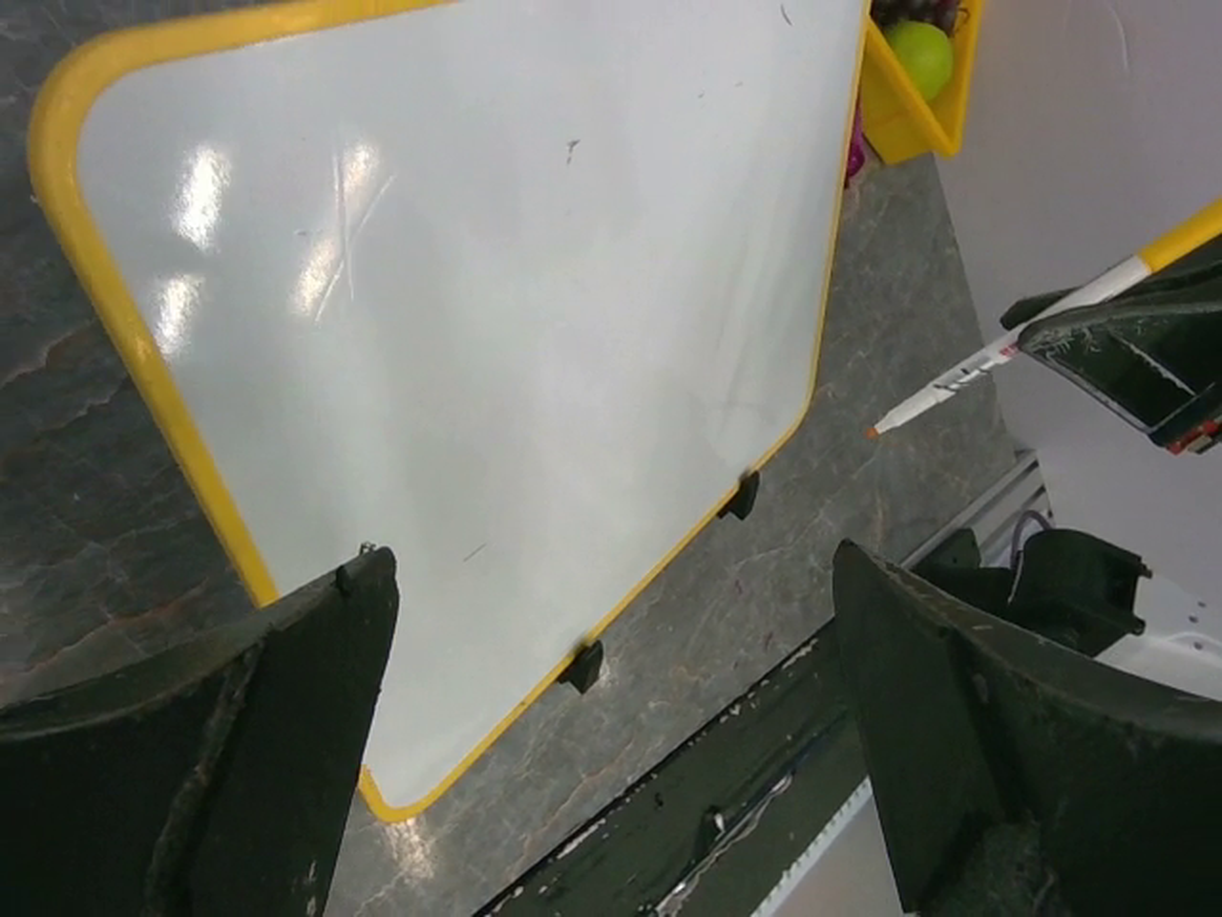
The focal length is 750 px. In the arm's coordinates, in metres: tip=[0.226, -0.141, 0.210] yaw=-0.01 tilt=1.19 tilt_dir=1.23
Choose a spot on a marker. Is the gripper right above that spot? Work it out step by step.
Marker: pixel (1177, 239)
Going straight down, the gripper lands at: (298, 588)
Error right in the picture: about 0.254 m
Error up in the picture: about 0.135 m
Picture right, in the arm's axes = (cos(yaw), sin(yaw)) = (cos(-0.01), sin(-0.01)) = (1.000, -0.010)
Picture up, in the arm's axes = (-sin(yaw), cos(yaw)) = (0.010, 1.000)
Move = error right * picture right + error up * picture up = 0.254 * (1.000, -0.010) + 0.135 * (0.010, 1.000) = (0.255, 0.132) m
Goal = tip + move = (0.226, -0.141) + (0.255, 0.132) = (0.481, -0.009) m
Distance to move = sqrt(0.255^2 + 0.132^2) = 0.287 m
Lined up (within 0.02 m)? 0.287 >= 0.02, so no
